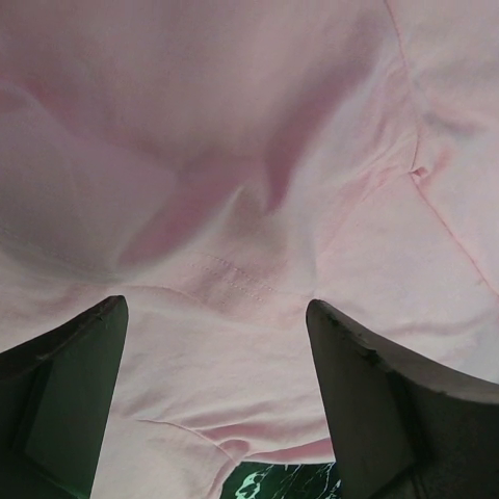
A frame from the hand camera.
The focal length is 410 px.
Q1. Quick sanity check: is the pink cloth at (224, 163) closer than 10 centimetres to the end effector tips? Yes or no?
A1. Yes.

